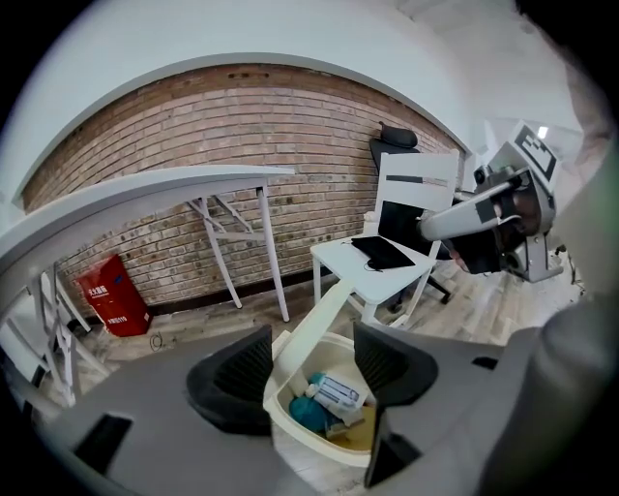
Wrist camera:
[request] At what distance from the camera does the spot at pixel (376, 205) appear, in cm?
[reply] ~72.4 cm
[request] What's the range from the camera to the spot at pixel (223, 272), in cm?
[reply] ~73.6 cm
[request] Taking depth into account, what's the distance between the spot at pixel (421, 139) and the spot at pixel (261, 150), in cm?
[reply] ~148.3 cm
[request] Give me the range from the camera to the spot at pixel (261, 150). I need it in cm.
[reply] ~66.9 cm
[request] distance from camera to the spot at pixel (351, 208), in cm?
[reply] ~102.9 cm
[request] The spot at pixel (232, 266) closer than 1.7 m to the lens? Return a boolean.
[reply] true
